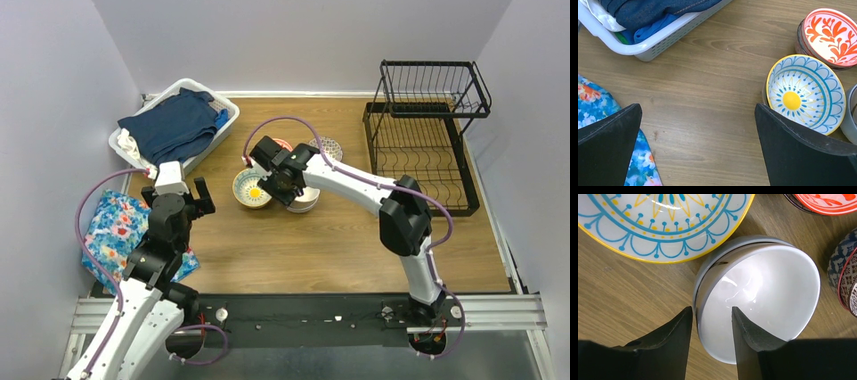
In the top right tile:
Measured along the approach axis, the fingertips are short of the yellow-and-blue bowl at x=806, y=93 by 12 cm.
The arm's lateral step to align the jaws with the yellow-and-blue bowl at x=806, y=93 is 17 cm to the right.
